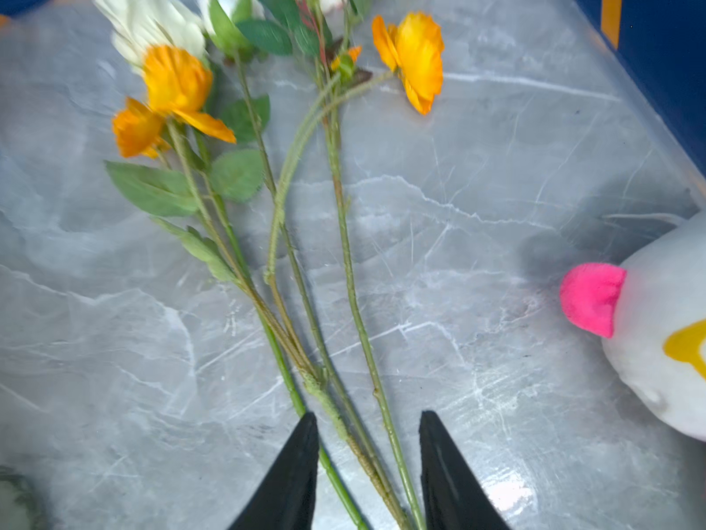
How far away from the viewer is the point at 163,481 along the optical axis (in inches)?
8.30

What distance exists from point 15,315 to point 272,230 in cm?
21.9

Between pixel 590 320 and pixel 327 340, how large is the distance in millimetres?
158

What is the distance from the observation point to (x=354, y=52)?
0.226 metres

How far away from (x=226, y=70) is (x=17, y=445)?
0.311 metres

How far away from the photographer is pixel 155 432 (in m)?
0.217

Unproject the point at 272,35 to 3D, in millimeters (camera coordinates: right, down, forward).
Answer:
(-59, -159, 219)

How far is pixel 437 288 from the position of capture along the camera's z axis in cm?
20.7

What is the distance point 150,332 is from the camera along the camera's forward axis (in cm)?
23.1

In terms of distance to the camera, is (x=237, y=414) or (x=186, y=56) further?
(x=237, y=414)

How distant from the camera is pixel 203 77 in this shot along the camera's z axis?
0.626ft

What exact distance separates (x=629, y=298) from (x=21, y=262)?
1.401 ft

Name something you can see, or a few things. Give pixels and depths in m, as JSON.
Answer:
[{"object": "counter", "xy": [92, 343], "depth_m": 0.235}, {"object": "flowers", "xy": [236, 175], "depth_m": 0.226}]

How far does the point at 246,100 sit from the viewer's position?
236 mm

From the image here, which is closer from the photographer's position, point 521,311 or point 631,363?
point 631,363

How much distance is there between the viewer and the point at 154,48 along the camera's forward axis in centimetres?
17.6

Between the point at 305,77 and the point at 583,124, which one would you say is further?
the point at 305,77

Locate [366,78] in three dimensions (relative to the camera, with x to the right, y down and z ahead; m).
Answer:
(0.012, -0.143, 0.239)
